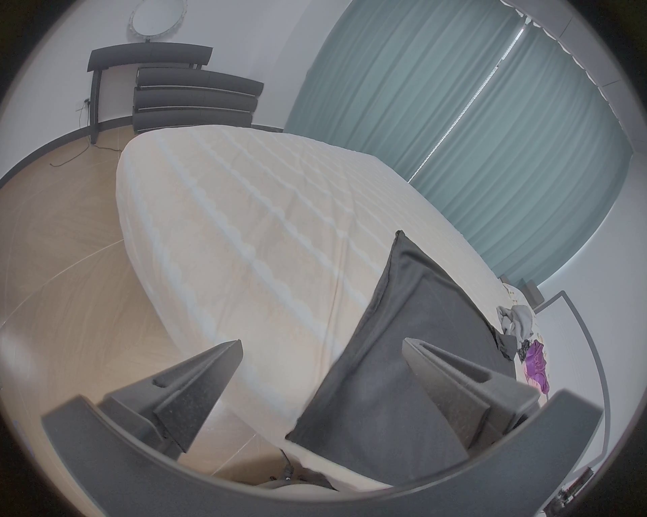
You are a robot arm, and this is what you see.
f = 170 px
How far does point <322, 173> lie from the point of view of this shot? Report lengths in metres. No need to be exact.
0.42 m
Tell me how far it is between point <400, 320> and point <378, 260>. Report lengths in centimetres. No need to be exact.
11 cm
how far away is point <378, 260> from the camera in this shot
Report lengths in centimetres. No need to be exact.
29 cm
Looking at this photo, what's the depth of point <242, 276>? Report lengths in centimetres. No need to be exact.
16 cm
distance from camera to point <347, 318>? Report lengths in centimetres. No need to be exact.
19 cm
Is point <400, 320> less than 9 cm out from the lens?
no
